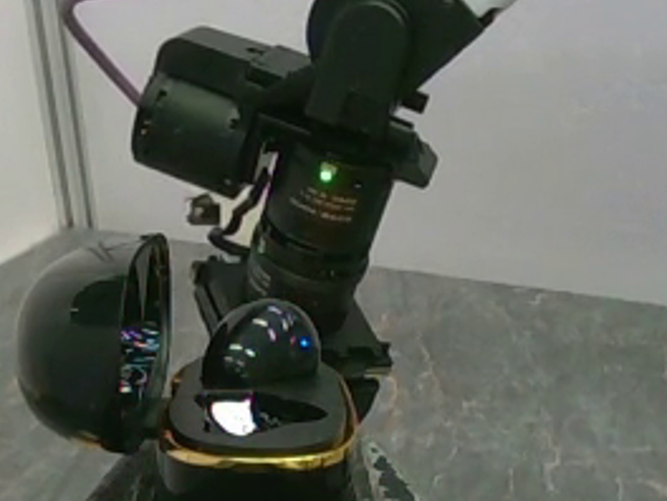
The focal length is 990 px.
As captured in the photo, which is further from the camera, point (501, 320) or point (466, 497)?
point (501, 320)

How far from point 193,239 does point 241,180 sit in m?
0.52

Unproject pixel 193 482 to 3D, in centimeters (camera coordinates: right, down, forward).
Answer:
(-1.5, 2.5, 10.6)

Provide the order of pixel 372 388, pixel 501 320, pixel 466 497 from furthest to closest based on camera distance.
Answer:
pixel 501 320 > pixel 466 497 > pixel 372 388

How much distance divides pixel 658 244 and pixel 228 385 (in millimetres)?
733

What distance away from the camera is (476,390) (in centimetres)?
65.6

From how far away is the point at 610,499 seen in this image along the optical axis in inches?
21.26

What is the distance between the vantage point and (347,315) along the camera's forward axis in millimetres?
514

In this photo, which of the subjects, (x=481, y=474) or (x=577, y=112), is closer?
(x=481, y=474)

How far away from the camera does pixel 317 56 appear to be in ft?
1.39

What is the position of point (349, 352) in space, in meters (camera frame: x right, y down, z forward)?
(0.008, 0.052, 0.501)

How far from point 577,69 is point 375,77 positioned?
16.10 inches

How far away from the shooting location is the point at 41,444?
23.94 inches

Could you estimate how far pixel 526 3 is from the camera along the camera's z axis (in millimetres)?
781

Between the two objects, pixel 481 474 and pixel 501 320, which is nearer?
pixel 481 474

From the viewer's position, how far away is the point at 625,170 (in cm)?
79.2

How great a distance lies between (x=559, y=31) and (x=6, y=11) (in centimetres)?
49.6

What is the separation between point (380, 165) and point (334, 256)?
1.92 inches

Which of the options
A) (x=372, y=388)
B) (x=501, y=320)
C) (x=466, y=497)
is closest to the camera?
(x=372, y=388)

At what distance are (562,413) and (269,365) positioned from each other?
53.2cm

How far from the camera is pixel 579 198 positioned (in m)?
0.81

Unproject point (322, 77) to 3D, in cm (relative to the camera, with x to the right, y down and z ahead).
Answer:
(-0.5, -7.1, 42.0)

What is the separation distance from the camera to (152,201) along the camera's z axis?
0.99m
